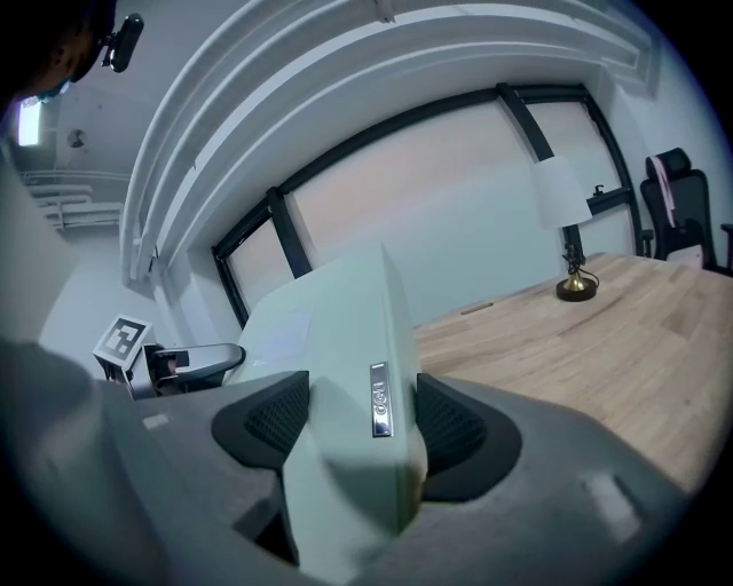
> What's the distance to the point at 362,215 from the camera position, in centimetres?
~95.8 cm
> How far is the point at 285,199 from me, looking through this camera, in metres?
~1.059 m
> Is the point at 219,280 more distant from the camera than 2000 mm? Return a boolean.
false
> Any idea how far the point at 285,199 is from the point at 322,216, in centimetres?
~32.6 cm
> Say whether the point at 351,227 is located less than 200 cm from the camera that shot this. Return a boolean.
true
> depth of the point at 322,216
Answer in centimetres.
~102.9 cm
